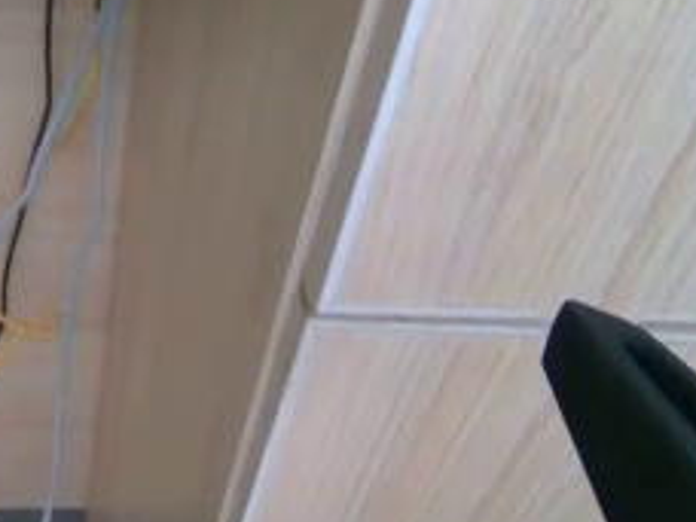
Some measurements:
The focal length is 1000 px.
Prompt: For this image, determine the depth of the surface at 288,520.
(1) 133.6 centimeters
(2) 74.4 centimeters
(3) 239.8 centimeters
(4) 41.4 centimeters
Response: (4)

Prompt: For this image, determine the depth of the surface at 508,276.
(1) 80.6 centimeters
(2) 37.0 centimeters
(3) 175.9 centimeters
Response: (2)

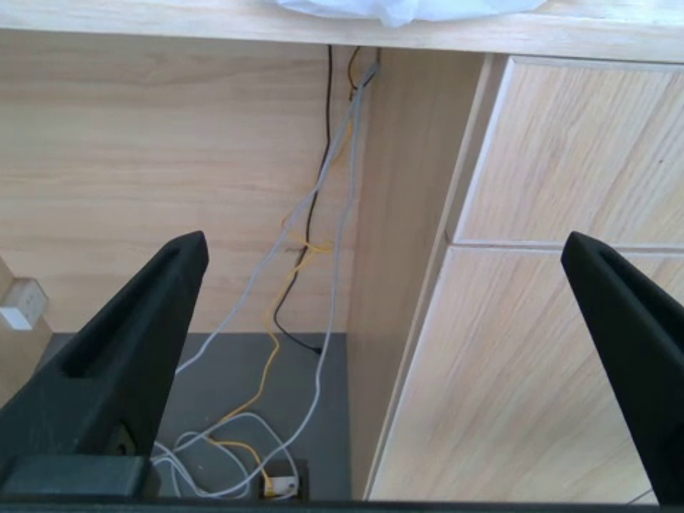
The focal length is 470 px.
Prompt: For this image, determine the depth of the surface at 526,341.
(1) 42.3 centimeters
(2) 4.8 centimeters
(3) 20.4 centimeters
(4) 9.9 centimeters
Response: (1)

Prompt: For this image, determine the depth of the surface at 475,109.
(1) 88.2 centimeters
(2) 15.8 centimeters
(3) 49.7 centimeters
(4) 28.0 centimeters
Response: (4)

